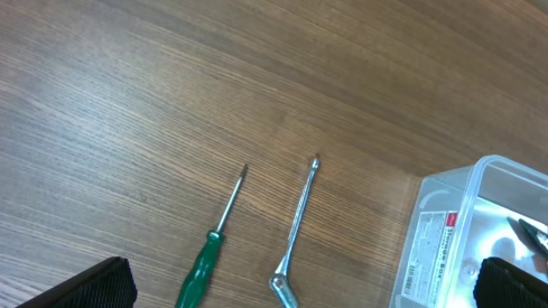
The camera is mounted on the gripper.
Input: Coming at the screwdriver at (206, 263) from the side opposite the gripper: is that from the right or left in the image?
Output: left
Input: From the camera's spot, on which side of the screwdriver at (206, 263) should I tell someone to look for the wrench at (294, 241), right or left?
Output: right
